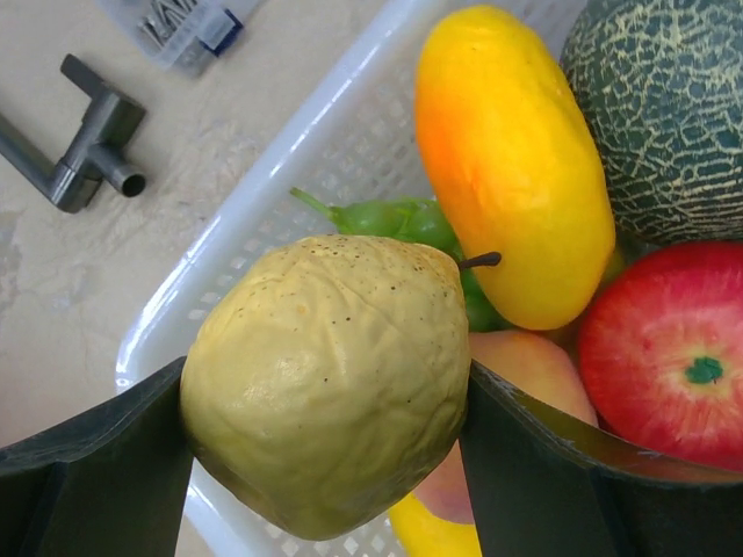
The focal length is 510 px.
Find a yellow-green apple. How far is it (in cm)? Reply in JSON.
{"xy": [329, 371], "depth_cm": 10.1}
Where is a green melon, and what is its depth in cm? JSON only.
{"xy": [706, 116], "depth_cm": 14.5}
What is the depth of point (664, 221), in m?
0.17
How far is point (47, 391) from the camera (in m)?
0.37
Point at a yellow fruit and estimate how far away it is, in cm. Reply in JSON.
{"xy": [509, 163], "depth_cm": 15.5}
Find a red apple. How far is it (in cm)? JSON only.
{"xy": [706, 360], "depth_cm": 14.6}
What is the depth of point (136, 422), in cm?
9.4
